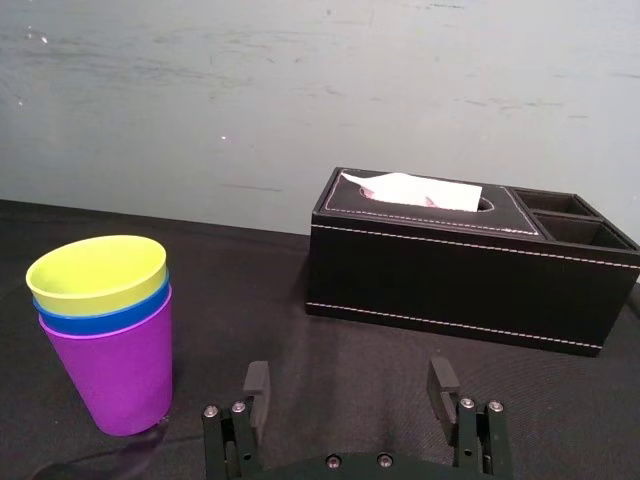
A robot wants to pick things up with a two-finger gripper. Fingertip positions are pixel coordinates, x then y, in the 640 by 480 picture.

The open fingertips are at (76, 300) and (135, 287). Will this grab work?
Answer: No

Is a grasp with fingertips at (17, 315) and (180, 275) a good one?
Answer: Yes

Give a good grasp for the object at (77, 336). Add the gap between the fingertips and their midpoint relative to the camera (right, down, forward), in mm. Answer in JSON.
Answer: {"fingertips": [[15, 335], [190, 290]], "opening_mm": 86, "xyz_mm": [-116, 35, 213]}

